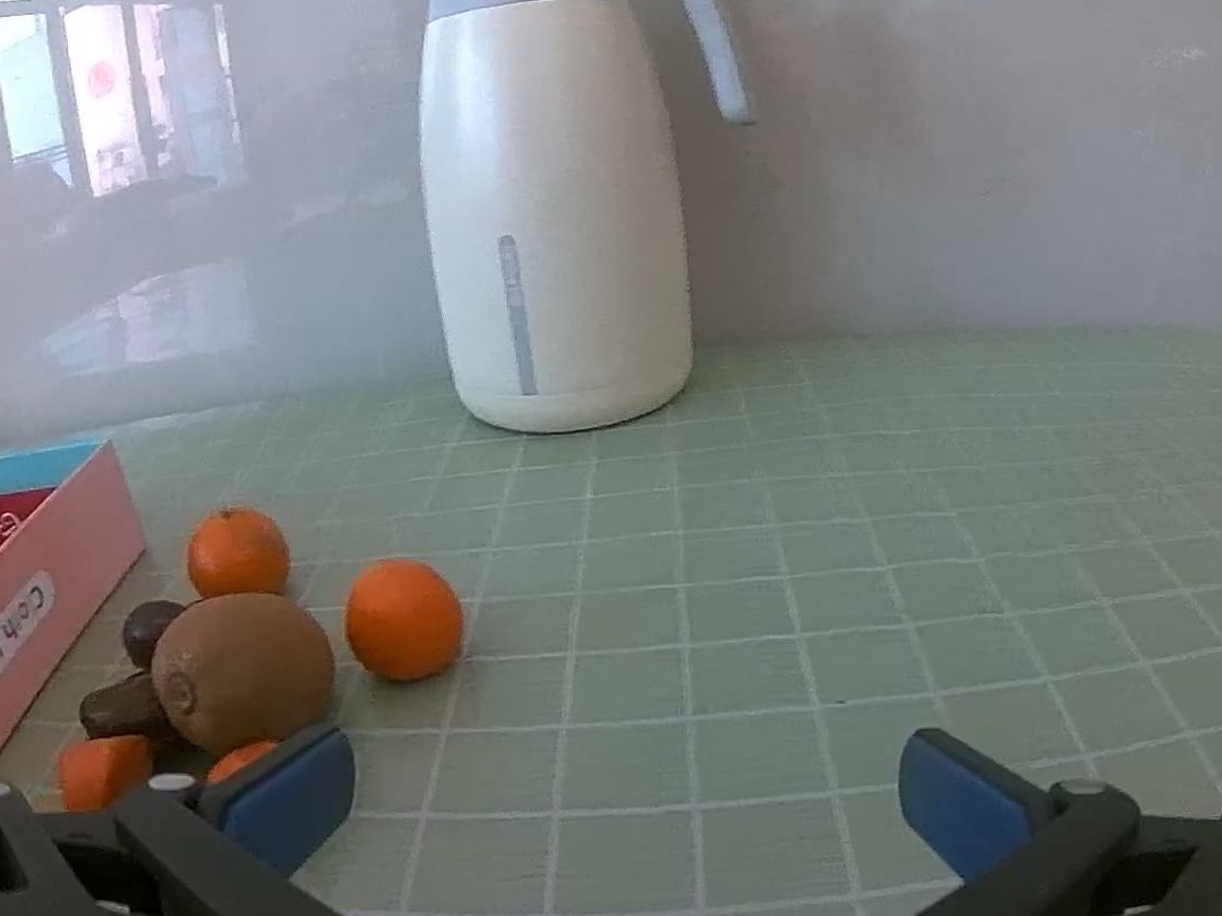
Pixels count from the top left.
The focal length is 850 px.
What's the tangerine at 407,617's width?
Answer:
38 mm
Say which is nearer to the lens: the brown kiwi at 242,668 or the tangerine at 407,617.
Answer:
the brown kiwi
